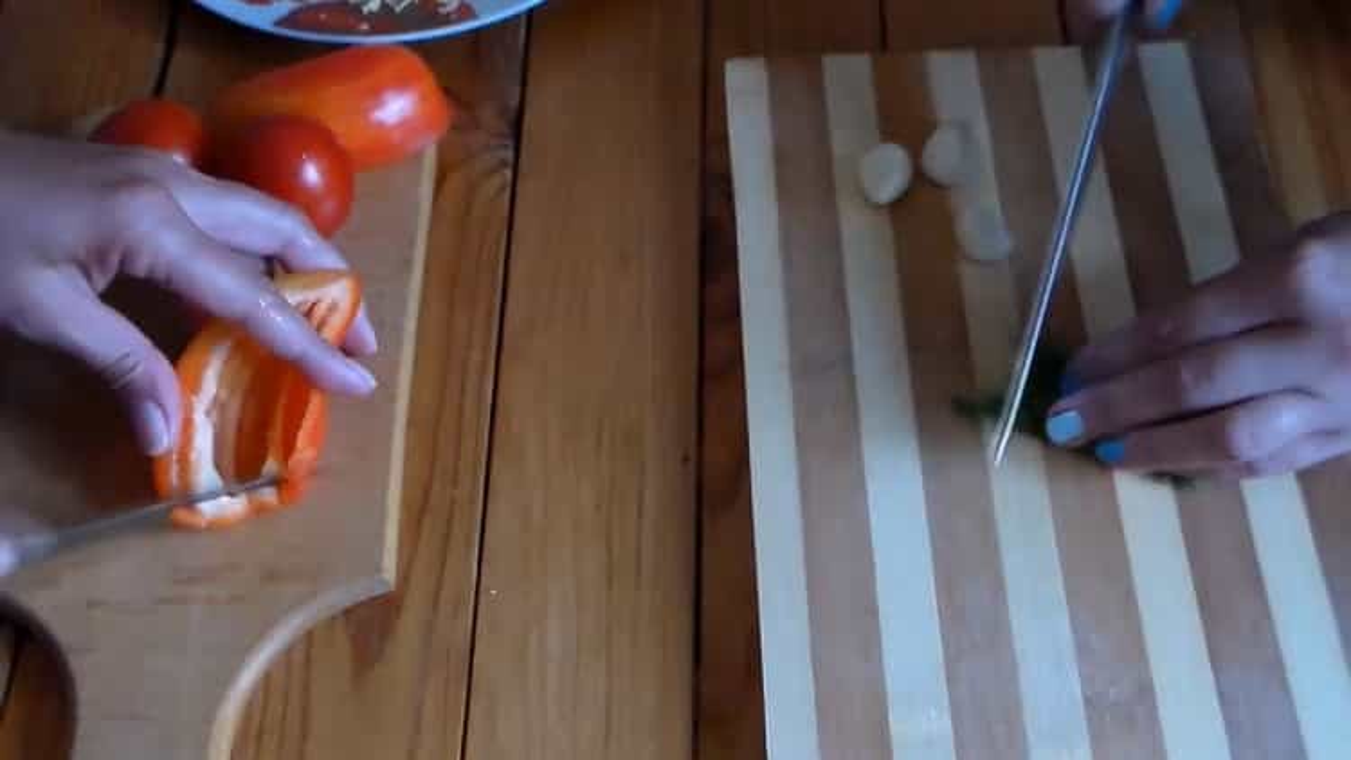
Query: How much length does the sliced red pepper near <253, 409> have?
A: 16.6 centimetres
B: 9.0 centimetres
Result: B
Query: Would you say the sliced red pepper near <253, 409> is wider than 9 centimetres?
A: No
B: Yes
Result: A
